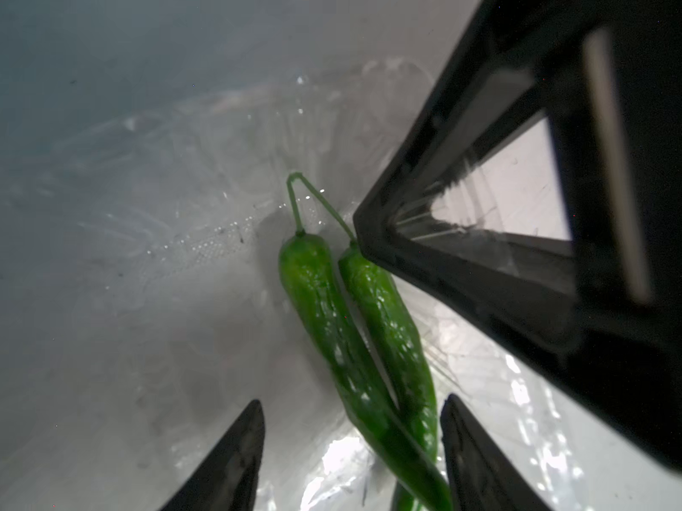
Please give distance of the point at (x=307, y=89) from the point at (x=139, y=96). In mm, please. Format: JSON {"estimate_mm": 60}
Please give distance of the point at (x=599, y=482) from the point at (x=301, y=127). In mm, please. Format: JSON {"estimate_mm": 205}
Please give distance of the point at (x=229, y=139) from the point at (x=235, y=213). In mm, please. Format: JSON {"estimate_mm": 26}
Need depth of the point at (x=301, y=127) from the camera. In mm, please. Format: JSON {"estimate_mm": 111}
How much more distant from the viewpoint is the point at (x=599, y=482) than the point at (x=235, y=213) in mm? Format: JSON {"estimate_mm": 26}
Can you tell how far the point at (x=139, y=96) is from the camera in mm? Format: JSON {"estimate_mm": 103}
